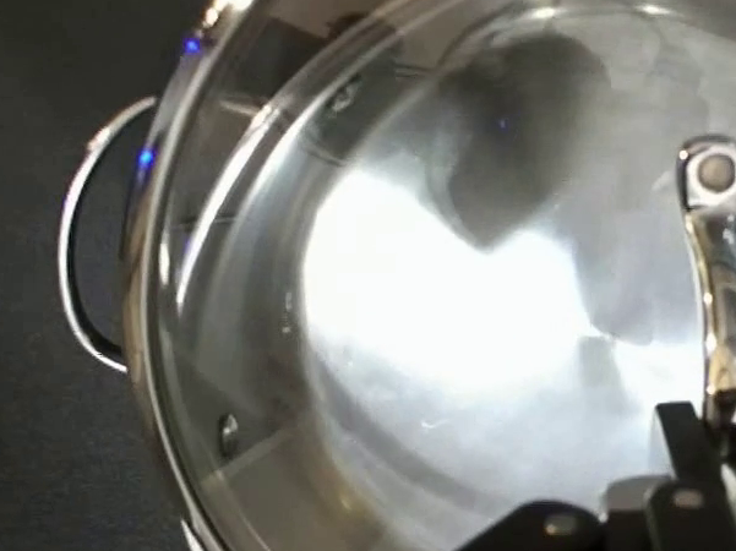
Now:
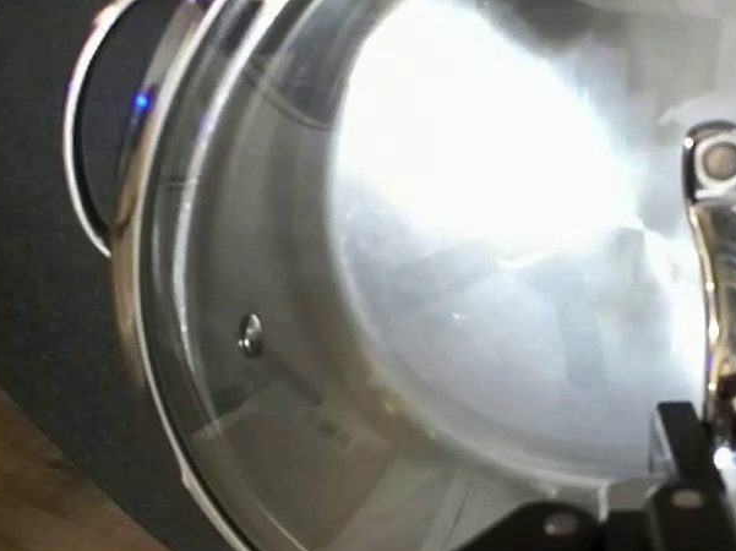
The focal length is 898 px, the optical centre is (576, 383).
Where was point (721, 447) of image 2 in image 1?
moved
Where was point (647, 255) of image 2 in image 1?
[609, 358]
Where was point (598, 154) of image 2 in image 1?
[560, 265]
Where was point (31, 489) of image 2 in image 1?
out of view
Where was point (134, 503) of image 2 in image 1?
out of view
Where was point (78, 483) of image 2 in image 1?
out of view
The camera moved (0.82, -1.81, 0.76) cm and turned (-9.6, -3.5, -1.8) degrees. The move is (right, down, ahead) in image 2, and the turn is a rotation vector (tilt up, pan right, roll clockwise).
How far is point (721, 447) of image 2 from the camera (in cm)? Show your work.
Same point in image 1: it moved, so can't triangulate
Depth by eye ≈ 16.2 cm
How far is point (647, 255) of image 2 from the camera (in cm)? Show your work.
Same point in image 1: (609, 358)
Lens distortion: small
With the camera's turn undone = (609, 358) rotated by (9.6, 3.5, 1.8) degrees = (669, 207)
Shift in y = 207 - 255 = -48 px
Pixels from centre = 207 - 383 = -176 px
Depth = (focal length · move down - pixels from centre · move ahead) / shift = (898 · (-1.81) - (-176) · 0.76) / (-48) = (-1625.38 - (-133.76)) / (-48) = -1491.62 / (-48) = 31.1 cm
